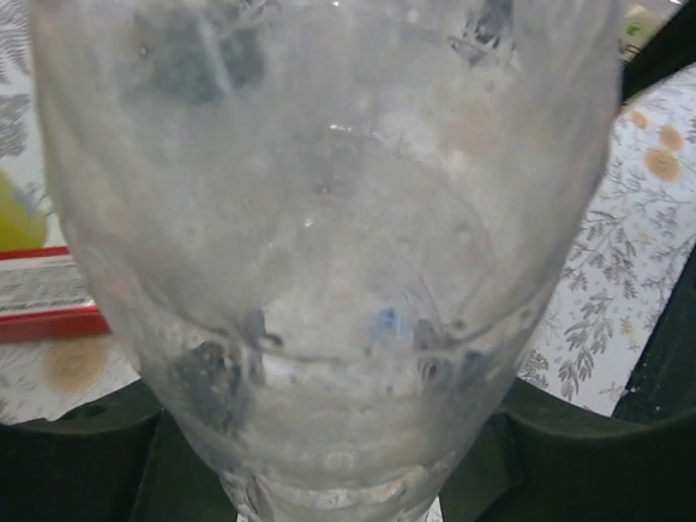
- What's the z-distance of the surface at (x=574, y=376) from the camera? (Unit: inches)
- 14.9 inches.
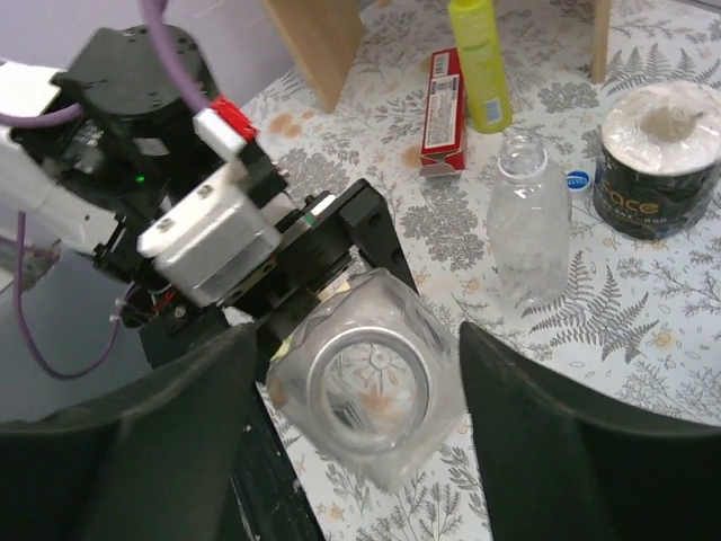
- What's the z-distance of the surface at (x=163, y=374) from the camera? (Unit: inches)
- 3.8 inches.
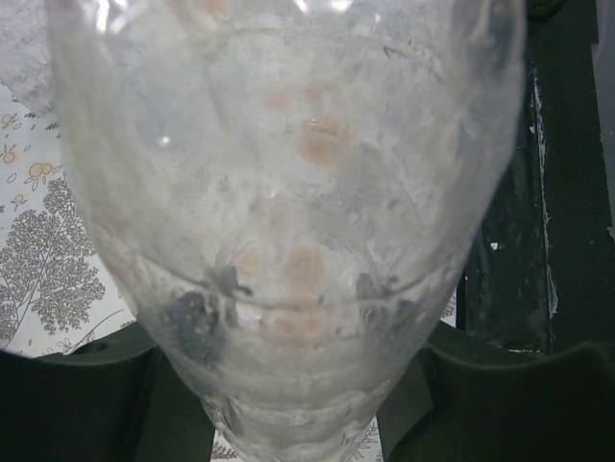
- What's the z-distance of the surface at (x=119, y=386) from the camera? (Unit: inches)
- 2.4 inches.
